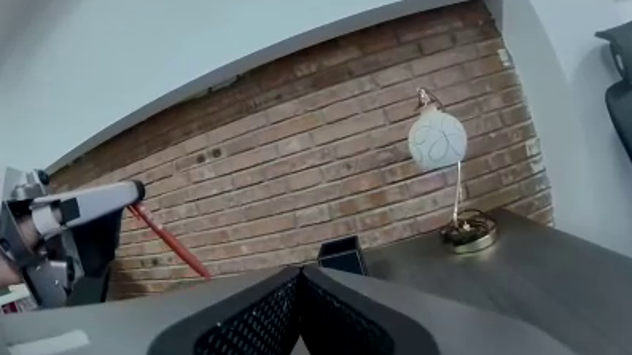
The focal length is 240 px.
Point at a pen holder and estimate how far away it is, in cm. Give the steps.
Position in the image: (341, 255)
Opposite edges: (317, 255), (362, 255)
Size in pixels = 362 − 317 = 45 px
Real size ≈ 9.2 cm
Depth = focal length × real size / size in pixels = 240 × 9.2 / 45 = 49.1 cm
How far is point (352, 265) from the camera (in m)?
0.455
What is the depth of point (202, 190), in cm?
83.7
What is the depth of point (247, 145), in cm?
80.5
